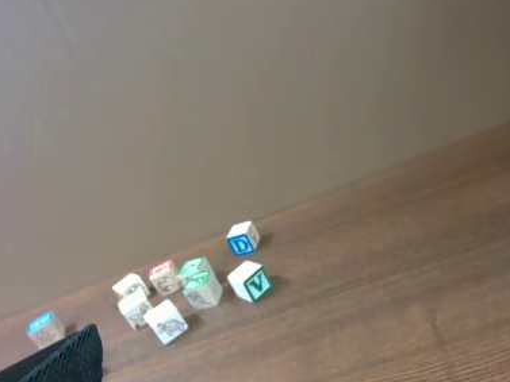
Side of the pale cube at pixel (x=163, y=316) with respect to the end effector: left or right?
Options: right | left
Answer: left
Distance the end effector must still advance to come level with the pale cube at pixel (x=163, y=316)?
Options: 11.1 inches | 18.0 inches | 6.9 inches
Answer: 11.1 inches
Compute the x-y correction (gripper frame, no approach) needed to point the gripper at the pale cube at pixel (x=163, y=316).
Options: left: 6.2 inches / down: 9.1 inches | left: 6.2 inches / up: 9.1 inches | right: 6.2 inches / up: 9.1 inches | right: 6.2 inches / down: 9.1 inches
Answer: left: 6.2 inches / down: 9.1 inches
